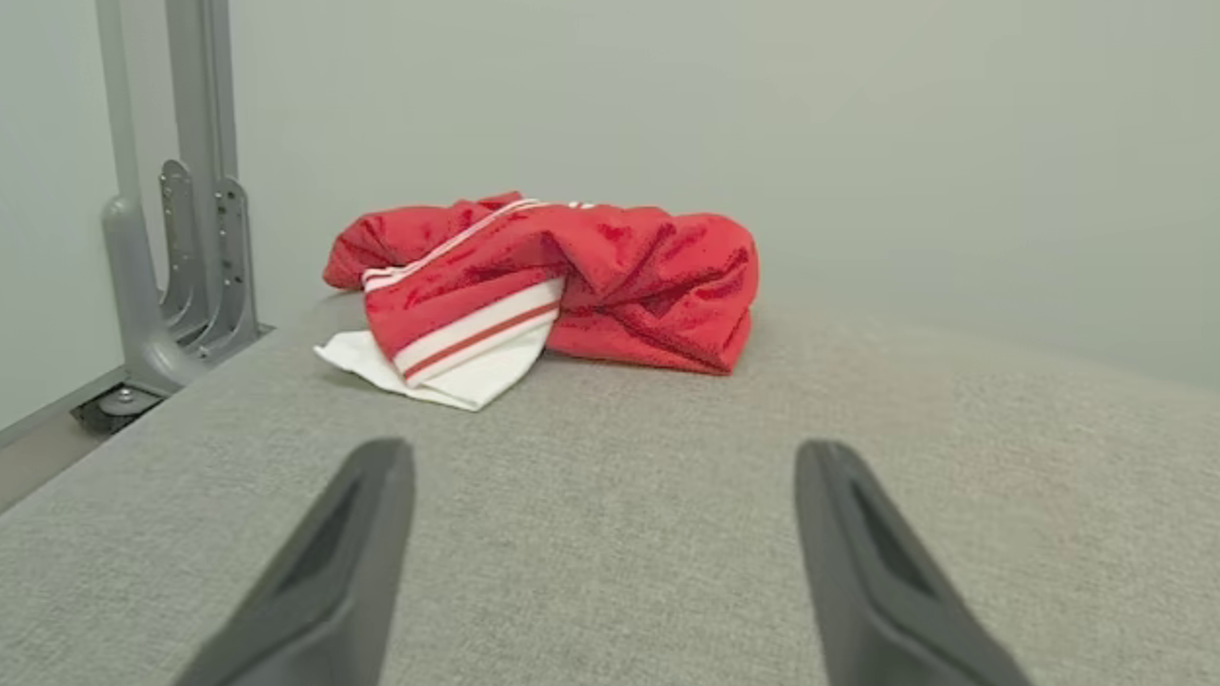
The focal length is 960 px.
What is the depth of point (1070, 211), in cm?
70.0
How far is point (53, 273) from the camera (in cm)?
76.1
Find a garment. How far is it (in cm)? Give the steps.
Pixel: (503, 277)
Edge pixels: (369, 317), (757, 265)
Size in the image = √((757 − 369)² + (317 − 265)²) = 391 px
Actual size ≈ 17.0 cm
Distance = focal length × actual size / size in the image = 960 × 17.0 / 391 = 41.7 cm
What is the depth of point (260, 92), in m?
0.851
